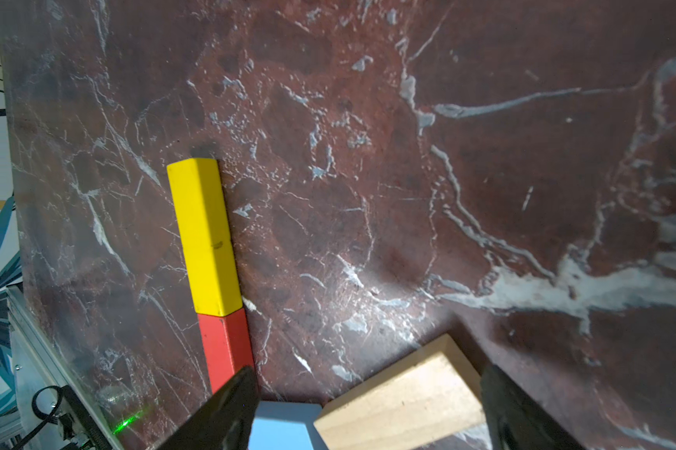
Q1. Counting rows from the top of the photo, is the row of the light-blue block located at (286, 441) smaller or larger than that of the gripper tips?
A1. larger

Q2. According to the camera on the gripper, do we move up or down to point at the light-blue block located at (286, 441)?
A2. down

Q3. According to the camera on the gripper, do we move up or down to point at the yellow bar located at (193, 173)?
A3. up

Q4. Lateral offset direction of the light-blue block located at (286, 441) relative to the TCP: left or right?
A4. left

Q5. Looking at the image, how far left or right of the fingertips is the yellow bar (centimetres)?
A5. left 10.3 centimetres

